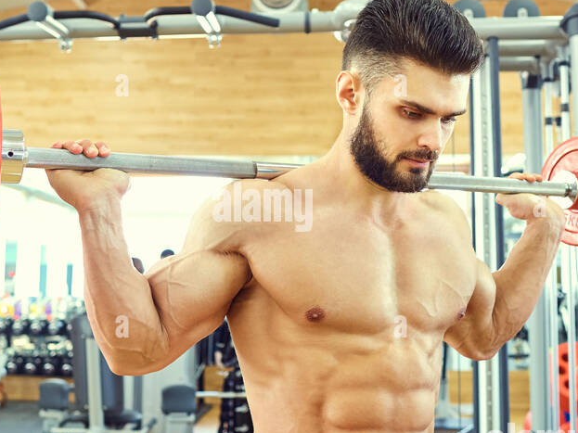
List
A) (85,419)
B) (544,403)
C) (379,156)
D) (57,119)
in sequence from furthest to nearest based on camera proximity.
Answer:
1. (57,119)
2. (85,419)
3. (544,403)
4. (379,156)

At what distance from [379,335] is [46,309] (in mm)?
7781

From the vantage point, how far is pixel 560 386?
12.7ft

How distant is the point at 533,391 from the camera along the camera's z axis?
2812 millimetres

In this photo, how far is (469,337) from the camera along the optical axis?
1.55 m

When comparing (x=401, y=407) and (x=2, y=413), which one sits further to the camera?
(x=2, y=413)

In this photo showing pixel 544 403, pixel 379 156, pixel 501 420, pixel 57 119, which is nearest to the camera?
pixel 379 156

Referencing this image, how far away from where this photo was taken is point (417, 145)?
1.25 m

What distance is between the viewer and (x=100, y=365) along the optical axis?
424 centimetres

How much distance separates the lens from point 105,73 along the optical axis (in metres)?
7.22

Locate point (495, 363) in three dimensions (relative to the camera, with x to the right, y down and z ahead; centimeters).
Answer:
(67, 48, 235)

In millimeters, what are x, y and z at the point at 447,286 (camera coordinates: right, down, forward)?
(313, 141, 1444)

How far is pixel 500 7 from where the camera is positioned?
7327 millimetres

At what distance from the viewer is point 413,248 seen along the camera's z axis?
1436mm

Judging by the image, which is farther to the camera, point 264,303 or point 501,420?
point 501,420

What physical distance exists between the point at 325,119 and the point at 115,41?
2215 millimetres

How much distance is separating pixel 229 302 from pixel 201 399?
18.3ft

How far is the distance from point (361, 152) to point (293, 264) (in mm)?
240

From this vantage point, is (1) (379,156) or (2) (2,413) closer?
(1) (379,156)

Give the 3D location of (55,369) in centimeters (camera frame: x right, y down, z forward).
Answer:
(-272, 178, 828)

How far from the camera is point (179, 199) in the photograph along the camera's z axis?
31.3ft

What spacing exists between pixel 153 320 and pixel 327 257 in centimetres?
34

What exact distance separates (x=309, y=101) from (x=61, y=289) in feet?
13.6
